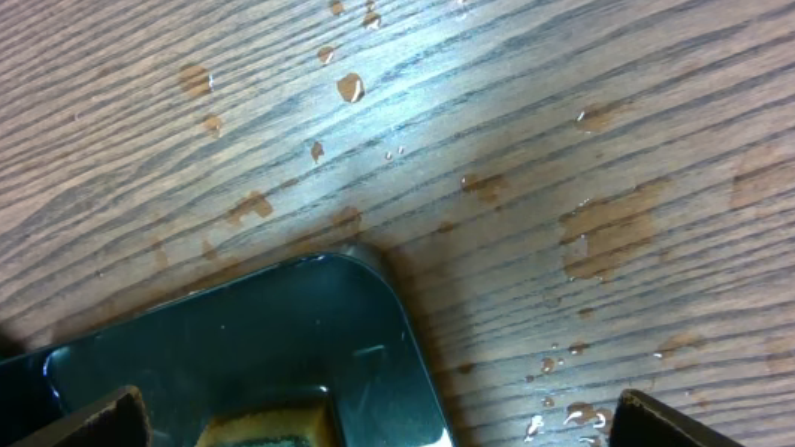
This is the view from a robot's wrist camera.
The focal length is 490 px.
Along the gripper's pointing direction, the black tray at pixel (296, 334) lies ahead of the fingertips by 9.7 cm.
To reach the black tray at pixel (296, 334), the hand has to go left.
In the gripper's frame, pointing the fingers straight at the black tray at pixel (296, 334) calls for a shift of 3.4 cm to the left and 5.1 cm down.
